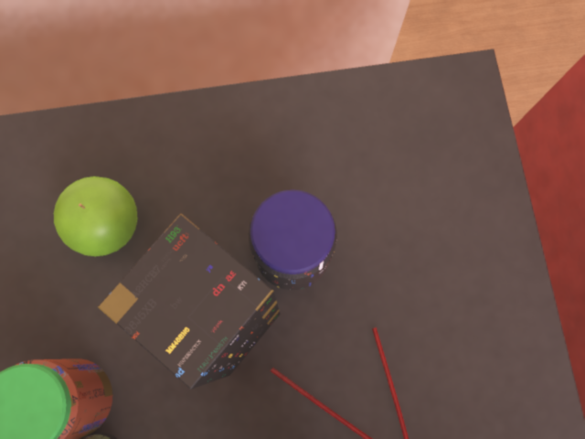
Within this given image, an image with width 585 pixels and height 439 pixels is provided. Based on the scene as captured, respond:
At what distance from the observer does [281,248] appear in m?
0.49

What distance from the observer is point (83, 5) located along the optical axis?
87.9 centimetres

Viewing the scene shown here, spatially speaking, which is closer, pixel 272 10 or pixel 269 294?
pixel 269 294

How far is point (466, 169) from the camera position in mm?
625

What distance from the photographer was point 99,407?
529 millimetres

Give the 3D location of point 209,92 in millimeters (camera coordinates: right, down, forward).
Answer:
(-91, -139, 644)

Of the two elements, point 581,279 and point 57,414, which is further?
point 581,279

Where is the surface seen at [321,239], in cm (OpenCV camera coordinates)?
(2.4, 1.6, 49.0)

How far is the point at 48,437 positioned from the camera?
0.45 meters

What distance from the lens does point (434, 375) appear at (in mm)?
578

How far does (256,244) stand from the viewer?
489 millimetres

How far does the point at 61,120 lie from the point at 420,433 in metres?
0.49

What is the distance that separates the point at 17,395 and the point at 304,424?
0.847 feet

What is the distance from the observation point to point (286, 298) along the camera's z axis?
0.59 meters

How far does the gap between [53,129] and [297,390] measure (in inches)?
14.83

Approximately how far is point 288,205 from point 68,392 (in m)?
0.23

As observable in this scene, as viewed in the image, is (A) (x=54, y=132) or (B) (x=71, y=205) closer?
(B) (x=71, y=205)

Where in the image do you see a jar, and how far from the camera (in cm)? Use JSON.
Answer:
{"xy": [292, 239], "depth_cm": 49.0}
